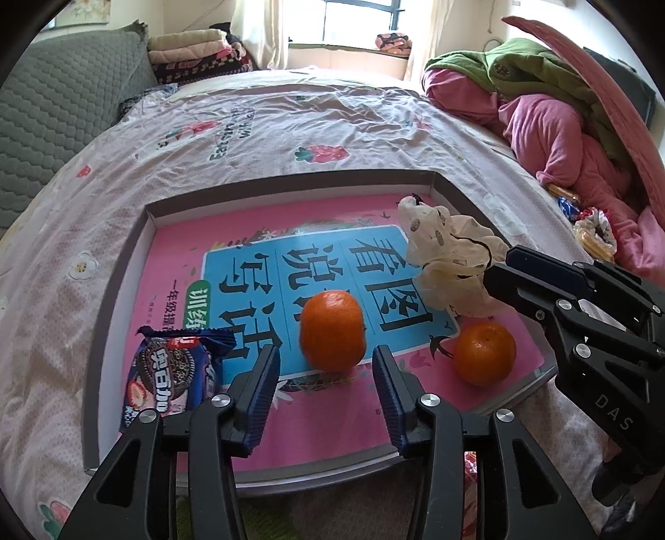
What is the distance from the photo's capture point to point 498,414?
64 mm

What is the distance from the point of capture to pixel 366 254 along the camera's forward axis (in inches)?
7.66

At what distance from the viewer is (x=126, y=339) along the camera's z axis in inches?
5.33

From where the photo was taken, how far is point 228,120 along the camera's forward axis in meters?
0.385

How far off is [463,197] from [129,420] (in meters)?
0.304

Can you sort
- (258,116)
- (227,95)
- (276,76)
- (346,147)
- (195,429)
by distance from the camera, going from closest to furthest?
(195,429)
(346,147)
(258,116)
(227,95)
(276,76)

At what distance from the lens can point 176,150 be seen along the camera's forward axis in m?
0.304

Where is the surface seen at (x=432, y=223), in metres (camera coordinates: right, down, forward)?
(0.061, -0.036, 0.140)

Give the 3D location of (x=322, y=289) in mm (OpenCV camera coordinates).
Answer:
(-4, 3, 172)

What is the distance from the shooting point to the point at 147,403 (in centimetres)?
9.2

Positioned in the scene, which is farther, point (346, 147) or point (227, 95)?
point (227, 95)

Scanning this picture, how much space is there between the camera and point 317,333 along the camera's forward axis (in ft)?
0.391

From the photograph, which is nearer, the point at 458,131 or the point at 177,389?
the point at 177,389

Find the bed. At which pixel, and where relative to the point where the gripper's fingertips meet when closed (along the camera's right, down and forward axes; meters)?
[266,124], offset (-0.107, -0.312, 0.241)

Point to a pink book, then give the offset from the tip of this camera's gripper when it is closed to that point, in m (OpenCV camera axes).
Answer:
(332, 420), offset (0.002, 0.035, -0.011)

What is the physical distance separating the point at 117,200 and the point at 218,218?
0.550ft

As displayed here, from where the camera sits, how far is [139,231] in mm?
176

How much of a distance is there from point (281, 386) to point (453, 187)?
23.5 cm

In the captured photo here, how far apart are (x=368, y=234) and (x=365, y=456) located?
165 millimetres
